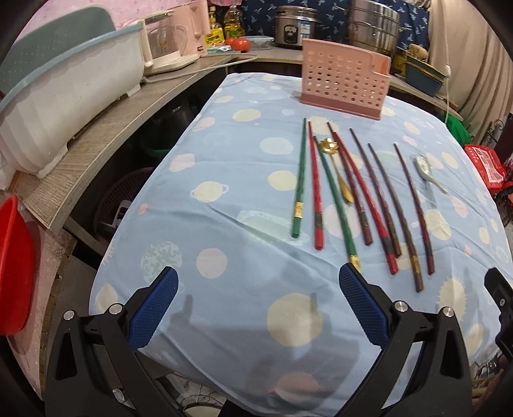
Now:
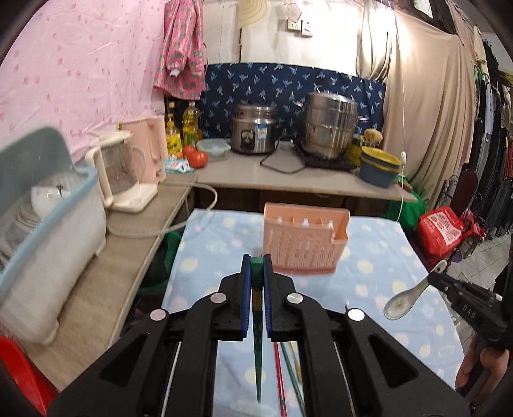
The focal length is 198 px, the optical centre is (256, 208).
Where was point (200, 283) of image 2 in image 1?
[233, 107]
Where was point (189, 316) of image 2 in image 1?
on the gripper
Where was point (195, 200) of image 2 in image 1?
hidden
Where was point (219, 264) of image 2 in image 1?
[256, 98]
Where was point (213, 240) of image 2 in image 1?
[252, 86]
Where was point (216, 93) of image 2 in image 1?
[258, 1]
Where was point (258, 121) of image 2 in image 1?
[301, 18]
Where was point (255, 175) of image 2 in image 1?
[298, 56]
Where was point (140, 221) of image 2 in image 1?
[178, 72]
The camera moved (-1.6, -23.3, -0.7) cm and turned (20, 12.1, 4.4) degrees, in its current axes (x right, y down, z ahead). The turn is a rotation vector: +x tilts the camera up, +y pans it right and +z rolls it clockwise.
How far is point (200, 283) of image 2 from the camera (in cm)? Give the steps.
Match in image 1: (233, 107)
Lens distortion: too large to triangulate
Depth by eye: about 40.9 cm
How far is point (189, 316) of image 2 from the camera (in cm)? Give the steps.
Match in image 1: it moves with the camera, so can't triangulate
Depth by eye: about 6.0 cm
